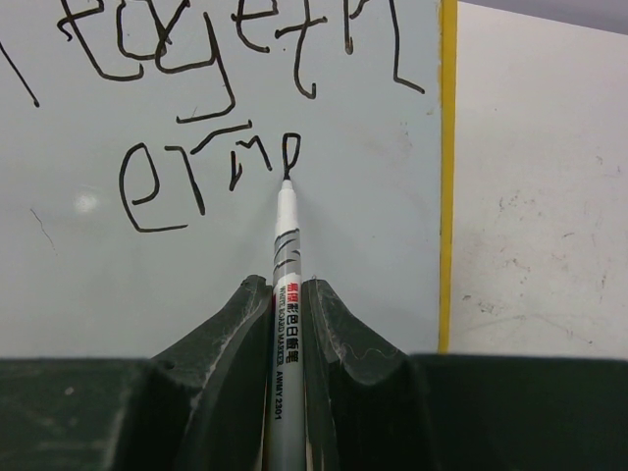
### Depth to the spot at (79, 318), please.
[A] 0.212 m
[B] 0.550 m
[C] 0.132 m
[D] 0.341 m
[A]

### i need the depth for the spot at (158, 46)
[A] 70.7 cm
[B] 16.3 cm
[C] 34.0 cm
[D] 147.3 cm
[B]

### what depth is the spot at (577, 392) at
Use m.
0.031 m.

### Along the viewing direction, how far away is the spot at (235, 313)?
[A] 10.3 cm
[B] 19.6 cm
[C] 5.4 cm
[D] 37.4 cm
[A]

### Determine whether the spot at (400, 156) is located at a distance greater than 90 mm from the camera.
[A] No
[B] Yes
[B]

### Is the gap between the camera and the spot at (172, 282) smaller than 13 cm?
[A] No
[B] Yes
[A]

